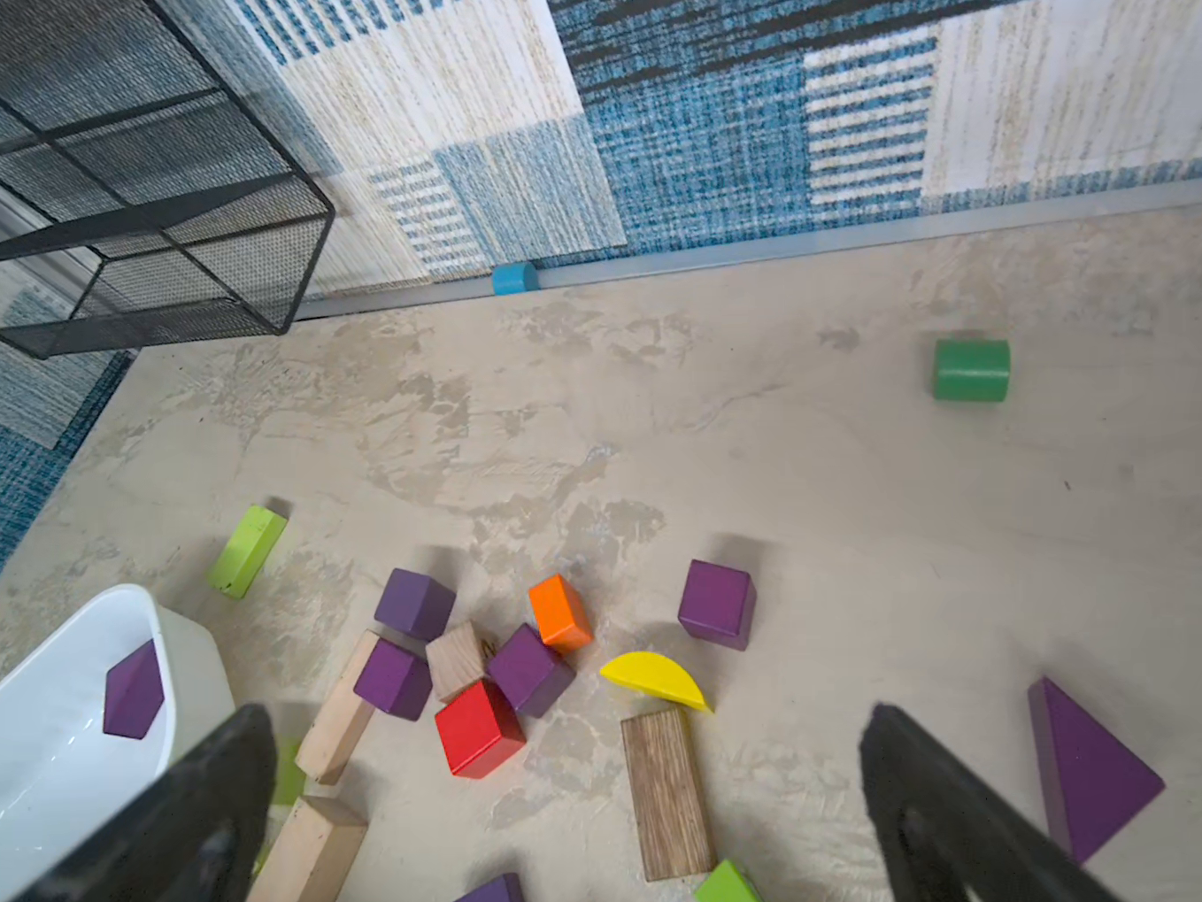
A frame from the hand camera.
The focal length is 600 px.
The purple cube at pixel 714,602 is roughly 3.3cm across.
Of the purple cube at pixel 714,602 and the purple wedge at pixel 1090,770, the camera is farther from the purple cube.
